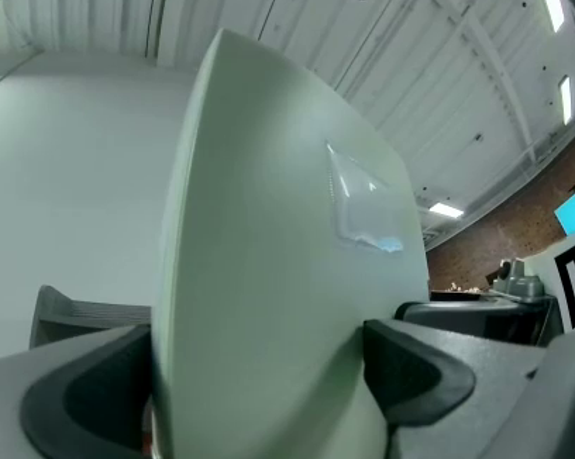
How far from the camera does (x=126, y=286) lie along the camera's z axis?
1.343 feet

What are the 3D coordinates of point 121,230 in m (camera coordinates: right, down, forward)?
(-0.442, 0.004, 0.473)

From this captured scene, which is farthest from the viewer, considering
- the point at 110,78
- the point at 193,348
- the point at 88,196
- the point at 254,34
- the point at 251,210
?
the point at 254,34

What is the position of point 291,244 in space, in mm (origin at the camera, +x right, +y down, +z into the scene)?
(2, 8, 109)

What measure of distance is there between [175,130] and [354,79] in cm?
166.5

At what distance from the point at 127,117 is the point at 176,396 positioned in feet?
3.41

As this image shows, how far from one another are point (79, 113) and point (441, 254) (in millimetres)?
6942

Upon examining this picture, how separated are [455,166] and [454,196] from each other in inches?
44.57

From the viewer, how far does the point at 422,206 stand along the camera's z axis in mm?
3888

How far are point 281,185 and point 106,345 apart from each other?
0.11 metres

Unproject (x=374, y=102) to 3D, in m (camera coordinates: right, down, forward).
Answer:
(0.883, -1.258, 1.875)

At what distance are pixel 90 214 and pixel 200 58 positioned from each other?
1423mm

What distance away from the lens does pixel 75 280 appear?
1.160 feet

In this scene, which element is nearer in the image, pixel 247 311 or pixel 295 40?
pixel 247 311

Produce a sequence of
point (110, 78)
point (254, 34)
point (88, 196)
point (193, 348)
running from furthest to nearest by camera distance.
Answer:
point (254, 34) > point (110, 78) > point (88, 196) > point (193, 348)

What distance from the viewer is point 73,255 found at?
0.38 metres

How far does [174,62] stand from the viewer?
1014mm

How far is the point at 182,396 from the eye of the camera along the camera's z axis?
63mm

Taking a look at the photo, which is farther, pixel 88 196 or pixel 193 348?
pixel 88 196

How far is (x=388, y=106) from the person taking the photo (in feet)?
6.34

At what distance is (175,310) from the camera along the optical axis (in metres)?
0.07

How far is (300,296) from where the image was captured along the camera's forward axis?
0.11 meters

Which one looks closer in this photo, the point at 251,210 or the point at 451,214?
the point at 251,210
